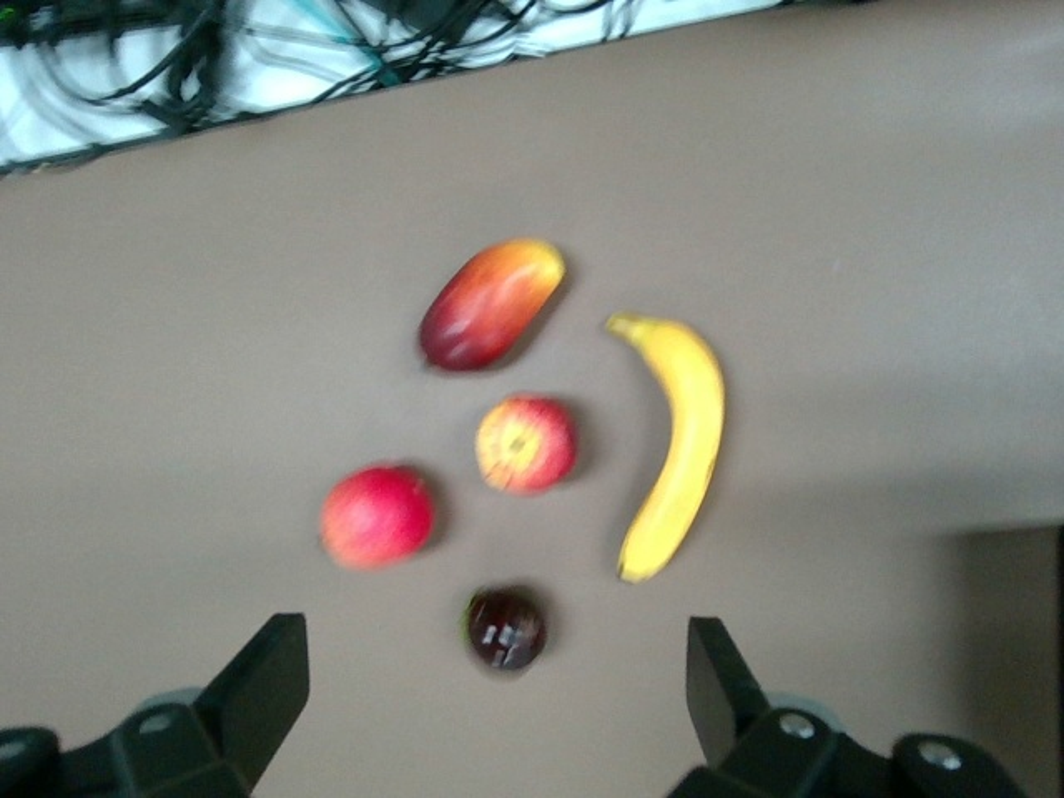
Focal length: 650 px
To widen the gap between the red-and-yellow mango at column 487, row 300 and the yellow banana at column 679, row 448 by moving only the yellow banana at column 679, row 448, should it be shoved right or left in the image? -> right
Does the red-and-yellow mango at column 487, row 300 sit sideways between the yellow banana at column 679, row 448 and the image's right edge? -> no
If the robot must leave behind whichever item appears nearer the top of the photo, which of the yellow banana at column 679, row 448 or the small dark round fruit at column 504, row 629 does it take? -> the small dark round fruit
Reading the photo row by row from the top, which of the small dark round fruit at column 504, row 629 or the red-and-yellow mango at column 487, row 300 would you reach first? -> the red-and-yellow mango
